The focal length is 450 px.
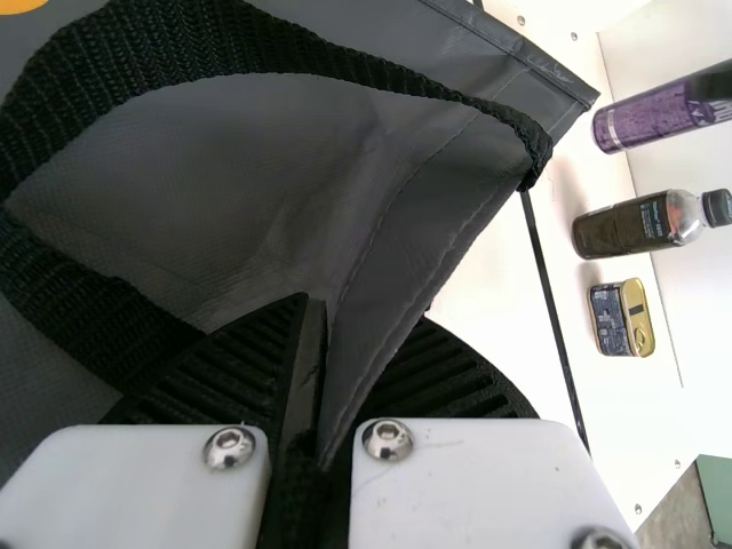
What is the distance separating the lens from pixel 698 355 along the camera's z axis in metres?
0.683

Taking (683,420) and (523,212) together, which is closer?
(523,212)

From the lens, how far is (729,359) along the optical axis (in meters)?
0.655

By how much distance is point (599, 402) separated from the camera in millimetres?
560

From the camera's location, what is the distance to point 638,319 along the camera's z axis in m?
0.557

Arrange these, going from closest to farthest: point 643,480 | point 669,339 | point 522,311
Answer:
point 522,311, point 643,480, point 669,339

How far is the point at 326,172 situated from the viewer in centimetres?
23.4

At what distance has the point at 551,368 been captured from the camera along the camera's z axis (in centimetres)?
51.1

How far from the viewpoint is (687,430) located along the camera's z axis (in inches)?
27.06

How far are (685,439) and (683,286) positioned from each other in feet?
0.772

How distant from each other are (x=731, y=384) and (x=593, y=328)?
28.1cm

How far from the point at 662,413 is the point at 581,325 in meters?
0.236

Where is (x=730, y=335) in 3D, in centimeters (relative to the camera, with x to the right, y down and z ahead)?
(53.5, 10.0, 64.9)

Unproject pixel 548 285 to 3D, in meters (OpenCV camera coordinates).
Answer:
(0.218, 0.021, 0.533)

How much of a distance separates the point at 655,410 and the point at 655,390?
0.091ft

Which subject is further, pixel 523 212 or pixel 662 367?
pixel 662 367

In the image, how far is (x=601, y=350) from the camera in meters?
0.575

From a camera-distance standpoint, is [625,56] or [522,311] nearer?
[522,311]

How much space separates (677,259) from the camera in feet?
2.235

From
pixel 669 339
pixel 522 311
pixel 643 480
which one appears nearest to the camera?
pixel 522 311

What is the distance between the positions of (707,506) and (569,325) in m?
2.082

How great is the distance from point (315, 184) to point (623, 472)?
22.79 inches

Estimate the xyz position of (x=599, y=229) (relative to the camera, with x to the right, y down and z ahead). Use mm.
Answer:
(291, -47, 552)
